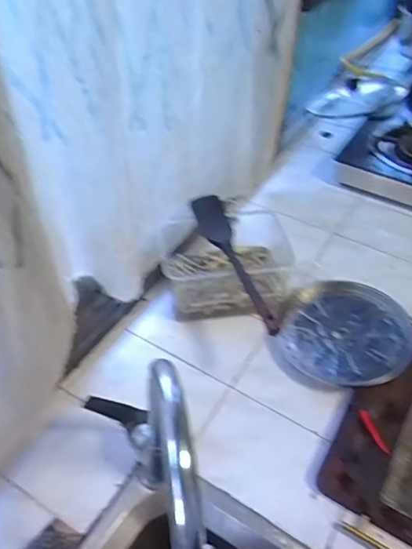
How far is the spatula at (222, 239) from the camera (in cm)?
78.1
